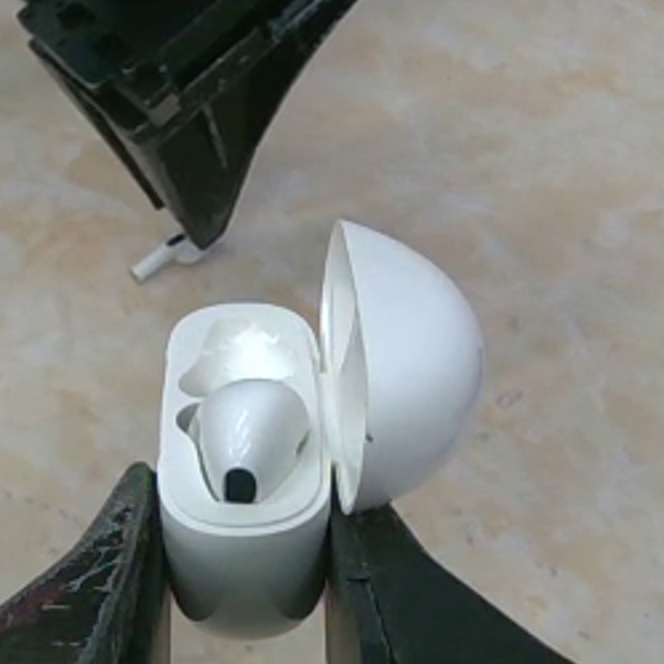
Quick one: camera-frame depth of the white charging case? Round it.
The white charging case appears at a camera distance of 12 centimeters.
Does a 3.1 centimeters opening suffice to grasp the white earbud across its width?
Yes
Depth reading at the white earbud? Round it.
The white earbud is at a depth of 12 centimeters.
